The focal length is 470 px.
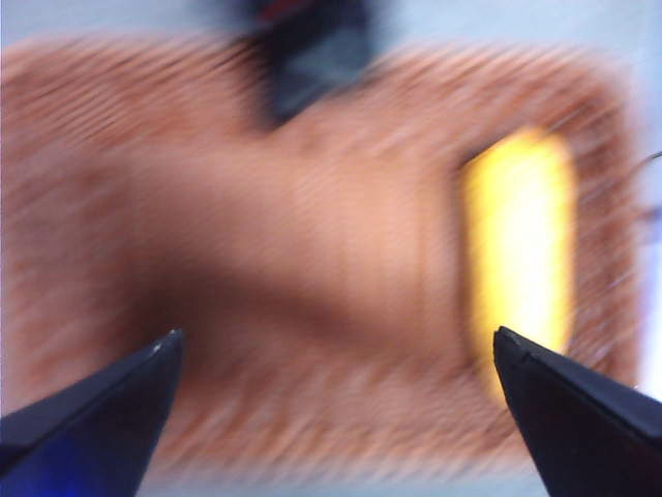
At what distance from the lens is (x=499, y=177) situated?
23.4cm

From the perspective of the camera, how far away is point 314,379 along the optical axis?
256 mm

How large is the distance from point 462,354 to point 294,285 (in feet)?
0.329

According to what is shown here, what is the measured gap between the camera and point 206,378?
25.2 cm

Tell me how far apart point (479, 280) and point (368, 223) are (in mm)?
64

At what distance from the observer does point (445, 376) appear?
0.261 m

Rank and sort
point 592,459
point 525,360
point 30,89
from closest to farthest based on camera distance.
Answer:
1. point 592,459
2. point 525,360
3. point 30,89

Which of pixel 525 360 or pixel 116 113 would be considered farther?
pixel 116 113

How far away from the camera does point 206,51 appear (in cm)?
23.4

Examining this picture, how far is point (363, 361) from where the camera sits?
0.257 m

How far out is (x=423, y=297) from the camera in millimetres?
254

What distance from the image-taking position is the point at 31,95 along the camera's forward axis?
22.9 cm

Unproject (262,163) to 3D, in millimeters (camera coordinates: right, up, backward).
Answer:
(-40, 45, -242)

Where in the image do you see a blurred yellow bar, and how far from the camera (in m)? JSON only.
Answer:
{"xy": [517, 250], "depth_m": 0.236}

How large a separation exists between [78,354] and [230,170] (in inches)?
4.77

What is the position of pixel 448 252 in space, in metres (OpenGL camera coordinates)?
(0.059, -0.002, -0.253)

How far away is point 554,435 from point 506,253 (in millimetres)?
145
